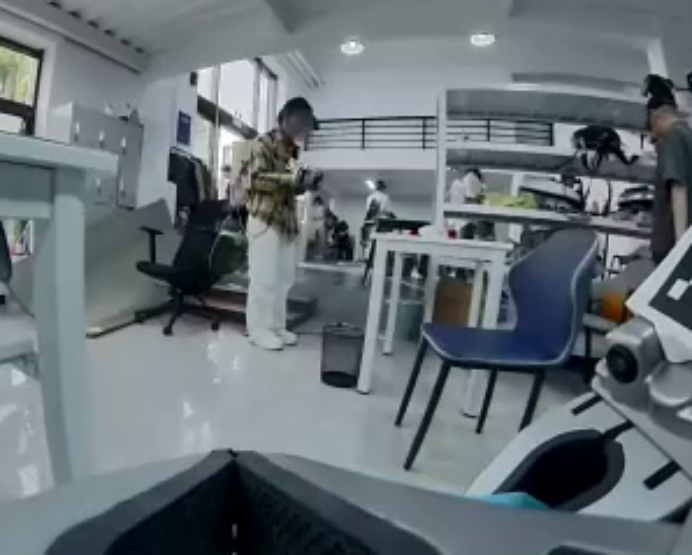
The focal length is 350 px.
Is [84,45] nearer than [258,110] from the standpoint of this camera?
Yes

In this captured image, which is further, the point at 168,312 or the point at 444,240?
the point at 168,312

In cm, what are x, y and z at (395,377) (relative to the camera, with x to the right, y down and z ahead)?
(29.2, 55.3, 199.5)

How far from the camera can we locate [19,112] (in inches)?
85.77

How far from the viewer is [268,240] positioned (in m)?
2.141

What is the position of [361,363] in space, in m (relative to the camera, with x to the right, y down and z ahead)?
(0.087, 0.437, 1.817)

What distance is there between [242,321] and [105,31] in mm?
3390

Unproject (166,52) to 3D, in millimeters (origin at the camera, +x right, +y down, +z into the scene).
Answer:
(-1877, -2640, 3232)

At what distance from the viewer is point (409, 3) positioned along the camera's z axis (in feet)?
9.130

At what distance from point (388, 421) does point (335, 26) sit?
3.248 metres

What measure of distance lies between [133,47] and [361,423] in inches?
170.79

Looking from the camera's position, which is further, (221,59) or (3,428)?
(221,59)

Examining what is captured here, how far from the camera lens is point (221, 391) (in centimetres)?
149.6

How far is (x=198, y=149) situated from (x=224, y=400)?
439.3cm

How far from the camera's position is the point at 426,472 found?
113.9 cm

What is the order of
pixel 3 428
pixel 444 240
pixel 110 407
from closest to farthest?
pixel 3 428
pixel 110 407
pixel 444 240

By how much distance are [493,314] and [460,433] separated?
500mm

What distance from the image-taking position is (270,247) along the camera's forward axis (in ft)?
7.062

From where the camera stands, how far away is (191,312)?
262.2cm

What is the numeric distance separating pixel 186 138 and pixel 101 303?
3.151 metres

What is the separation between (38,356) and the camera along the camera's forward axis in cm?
28.0

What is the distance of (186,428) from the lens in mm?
1139

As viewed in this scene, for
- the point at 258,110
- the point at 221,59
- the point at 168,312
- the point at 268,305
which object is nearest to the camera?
the point at 268,305
